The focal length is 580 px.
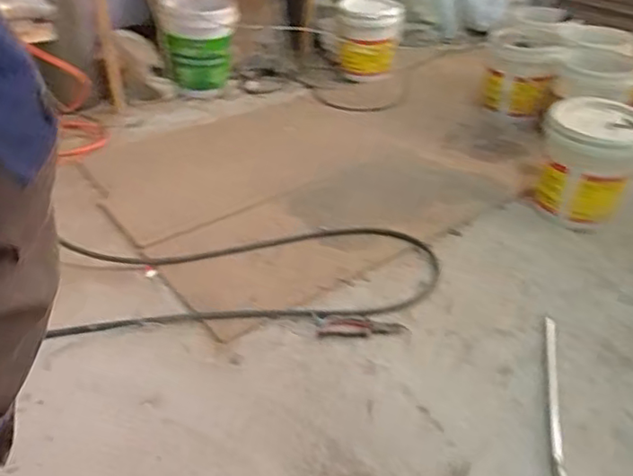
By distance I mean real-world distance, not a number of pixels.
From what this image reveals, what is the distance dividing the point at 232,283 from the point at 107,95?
1.495m

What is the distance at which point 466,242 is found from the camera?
67.33 inches

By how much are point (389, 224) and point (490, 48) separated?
1073 millimetres

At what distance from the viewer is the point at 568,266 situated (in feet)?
5.260

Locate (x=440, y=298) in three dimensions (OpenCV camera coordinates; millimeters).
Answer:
(318, 157, 1490)

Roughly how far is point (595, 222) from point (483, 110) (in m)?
0.889

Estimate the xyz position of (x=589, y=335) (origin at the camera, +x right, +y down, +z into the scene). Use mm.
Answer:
(652, 234, 1390)

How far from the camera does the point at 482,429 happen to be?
1.146m

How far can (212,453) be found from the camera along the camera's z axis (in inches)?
43.45

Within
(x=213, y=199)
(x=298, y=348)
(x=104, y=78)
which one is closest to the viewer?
(x=298, y=348)

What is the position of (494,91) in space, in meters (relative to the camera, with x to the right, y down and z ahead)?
(0.727, -0.599, 2.439)

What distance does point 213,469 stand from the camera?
107.4cm

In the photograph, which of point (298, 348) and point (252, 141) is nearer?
point (298, 348)

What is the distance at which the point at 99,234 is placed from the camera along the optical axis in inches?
67.48

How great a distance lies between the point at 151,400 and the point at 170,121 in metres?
1.473

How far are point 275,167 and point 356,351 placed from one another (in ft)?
3.152

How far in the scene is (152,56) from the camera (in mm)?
2448

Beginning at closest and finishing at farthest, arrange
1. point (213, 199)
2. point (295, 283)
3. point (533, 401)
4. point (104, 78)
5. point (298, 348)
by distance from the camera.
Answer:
point (533, 401)
point (298, 348)
point (295, 283)
point (213, 199)
point (104, 78)

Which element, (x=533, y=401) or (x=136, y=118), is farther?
(x=136, y=118)

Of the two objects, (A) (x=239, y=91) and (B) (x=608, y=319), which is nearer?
(B) (x=608, y=319)

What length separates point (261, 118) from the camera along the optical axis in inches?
95.63

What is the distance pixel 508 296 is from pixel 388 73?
5.454 feet

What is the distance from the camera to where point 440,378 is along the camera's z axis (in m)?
1.268
